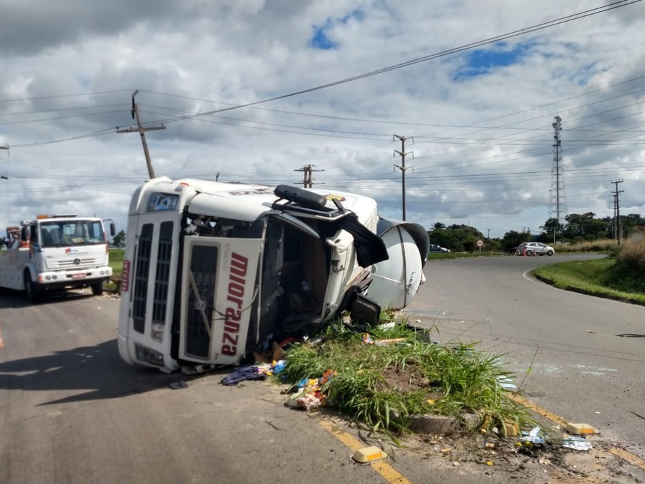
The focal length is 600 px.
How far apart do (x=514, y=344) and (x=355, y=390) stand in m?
4.81

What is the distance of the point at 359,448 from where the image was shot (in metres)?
4.80

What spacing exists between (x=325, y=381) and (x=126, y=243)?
332cm

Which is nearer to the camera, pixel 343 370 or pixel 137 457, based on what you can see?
pixel 137 457

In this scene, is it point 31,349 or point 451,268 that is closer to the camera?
point 31,349

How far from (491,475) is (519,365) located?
396 cm

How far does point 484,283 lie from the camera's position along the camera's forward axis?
22.9 m

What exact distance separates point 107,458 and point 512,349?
6312 millimetres

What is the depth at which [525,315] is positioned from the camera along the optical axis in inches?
521

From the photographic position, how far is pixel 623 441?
16.4ft

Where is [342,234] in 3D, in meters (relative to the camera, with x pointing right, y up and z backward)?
(0.25, 0.09, -7.80)

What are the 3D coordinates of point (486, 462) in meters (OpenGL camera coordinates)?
(1.23, -1.66, -4.50)

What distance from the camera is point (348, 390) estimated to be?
5691mm

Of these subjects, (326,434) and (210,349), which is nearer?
(326,434)

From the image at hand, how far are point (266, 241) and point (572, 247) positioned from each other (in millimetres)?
58935

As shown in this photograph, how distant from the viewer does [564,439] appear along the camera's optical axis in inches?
195

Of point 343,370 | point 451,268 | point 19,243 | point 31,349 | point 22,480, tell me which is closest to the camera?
point 22,480

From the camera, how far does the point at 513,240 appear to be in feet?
235

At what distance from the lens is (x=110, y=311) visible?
590 inches

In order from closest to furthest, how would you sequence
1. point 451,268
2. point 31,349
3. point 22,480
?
1. point 22,480
2. point 31,349
3. point 451,268

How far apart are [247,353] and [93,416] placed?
2.09 meters

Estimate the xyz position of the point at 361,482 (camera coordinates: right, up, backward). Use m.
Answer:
(0.27, -1.69, -4.21)

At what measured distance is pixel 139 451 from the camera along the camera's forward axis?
16.2 feet
